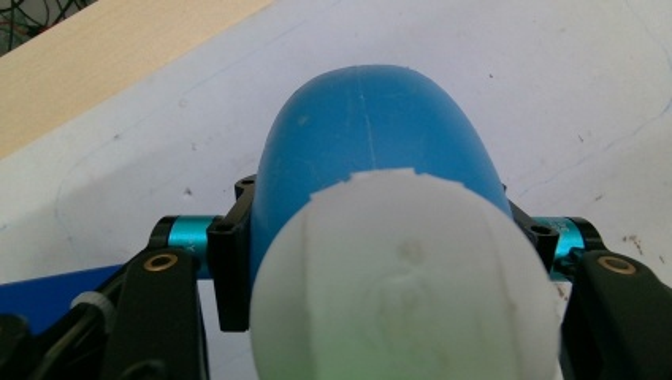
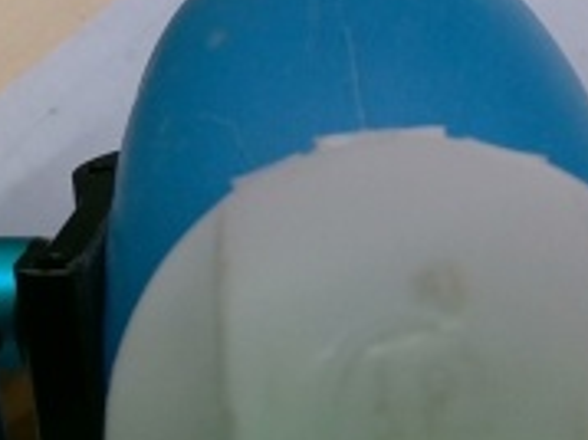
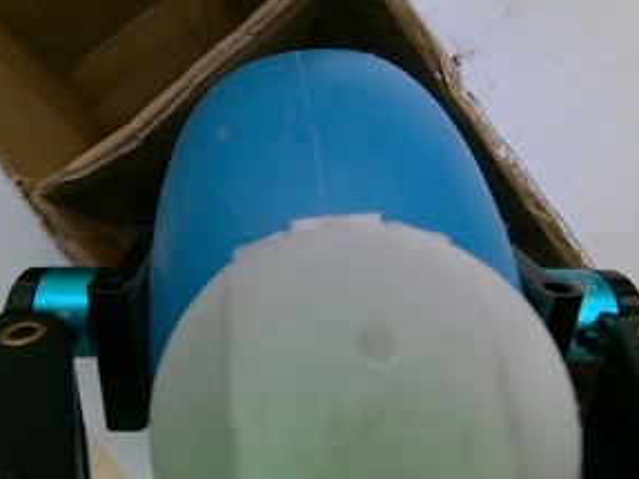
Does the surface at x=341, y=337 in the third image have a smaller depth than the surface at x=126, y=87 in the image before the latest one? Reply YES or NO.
YES
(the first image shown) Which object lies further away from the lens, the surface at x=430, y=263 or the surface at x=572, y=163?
the surface at x=572, y=163
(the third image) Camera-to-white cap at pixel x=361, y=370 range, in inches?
around 2.2 in
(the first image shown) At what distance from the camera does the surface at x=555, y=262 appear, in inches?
around 3.8 in
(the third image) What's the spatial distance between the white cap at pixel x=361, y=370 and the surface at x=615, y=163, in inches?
around 11.7 in
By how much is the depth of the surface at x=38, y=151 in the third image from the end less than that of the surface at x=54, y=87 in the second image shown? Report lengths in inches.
5.7 in
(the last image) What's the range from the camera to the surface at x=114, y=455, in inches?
around 10.6 in
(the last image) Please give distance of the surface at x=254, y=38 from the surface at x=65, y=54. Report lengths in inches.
around 8.1 in
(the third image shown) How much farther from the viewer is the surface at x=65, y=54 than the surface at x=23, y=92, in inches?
around 3.6 in
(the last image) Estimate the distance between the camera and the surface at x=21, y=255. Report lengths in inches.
around 10.4 in
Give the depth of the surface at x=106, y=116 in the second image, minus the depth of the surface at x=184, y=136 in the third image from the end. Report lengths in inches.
5.9 in
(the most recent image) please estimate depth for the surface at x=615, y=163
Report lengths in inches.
around 11.7 in
